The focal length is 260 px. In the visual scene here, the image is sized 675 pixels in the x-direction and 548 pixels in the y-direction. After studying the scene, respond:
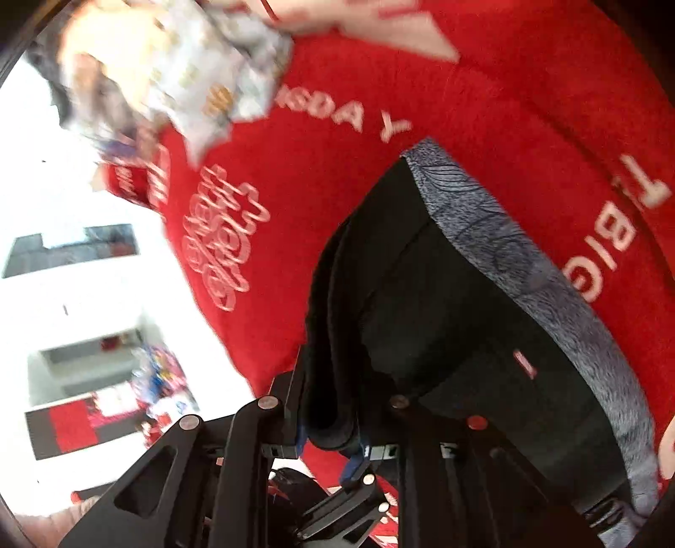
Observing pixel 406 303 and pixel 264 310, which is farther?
pixel 264 310

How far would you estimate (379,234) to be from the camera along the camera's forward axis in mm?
168

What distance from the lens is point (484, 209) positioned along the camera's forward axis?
13.4 centimetres

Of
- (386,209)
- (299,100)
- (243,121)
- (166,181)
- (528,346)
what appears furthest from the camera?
(166,181)

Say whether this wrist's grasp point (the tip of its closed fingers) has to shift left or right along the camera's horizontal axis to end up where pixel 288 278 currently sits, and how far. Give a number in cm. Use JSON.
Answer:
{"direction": "left", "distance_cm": 4.6}

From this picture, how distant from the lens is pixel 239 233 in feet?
0.96

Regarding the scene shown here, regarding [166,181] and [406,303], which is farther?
[166,181]

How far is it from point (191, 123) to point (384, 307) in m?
0.33

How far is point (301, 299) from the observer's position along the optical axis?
0.850 ft

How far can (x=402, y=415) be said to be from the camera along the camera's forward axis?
71mm

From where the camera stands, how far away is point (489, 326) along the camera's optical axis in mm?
126

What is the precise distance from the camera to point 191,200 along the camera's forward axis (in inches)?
13.82

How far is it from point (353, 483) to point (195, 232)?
380mm

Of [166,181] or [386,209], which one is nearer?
[386,209]

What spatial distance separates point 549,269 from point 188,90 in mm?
388

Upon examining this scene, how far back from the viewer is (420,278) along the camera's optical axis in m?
0.15

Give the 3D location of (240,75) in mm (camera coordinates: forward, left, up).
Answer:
(212, 108, 246)

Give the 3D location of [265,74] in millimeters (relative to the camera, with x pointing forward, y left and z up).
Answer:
(217, 77, 244)

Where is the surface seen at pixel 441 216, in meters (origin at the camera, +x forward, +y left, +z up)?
(0.147, -0.067, 0.043)

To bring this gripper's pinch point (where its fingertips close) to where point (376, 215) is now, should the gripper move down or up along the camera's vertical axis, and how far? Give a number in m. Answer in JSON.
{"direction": "up", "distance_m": 0.084}

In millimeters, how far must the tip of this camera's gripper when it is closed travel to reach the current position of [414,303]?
61

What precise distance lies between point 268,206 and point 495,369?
0.25 m

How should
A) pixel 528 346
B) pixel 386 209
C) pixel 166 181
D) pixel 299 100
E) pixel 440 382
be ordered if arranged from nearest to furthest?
pixel 528 346, pixel 440 382, pixel 386 209, pixel 299 100, pixel 166 181

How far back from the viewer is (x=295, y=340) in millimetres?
276

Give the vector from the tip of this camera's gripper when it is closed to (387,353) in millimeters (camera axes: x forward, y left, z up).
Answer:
(39, -36, -9)

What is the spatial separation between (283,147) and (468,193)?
19.2 centimetres

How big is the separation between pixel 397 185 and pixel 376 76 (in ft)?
0.41
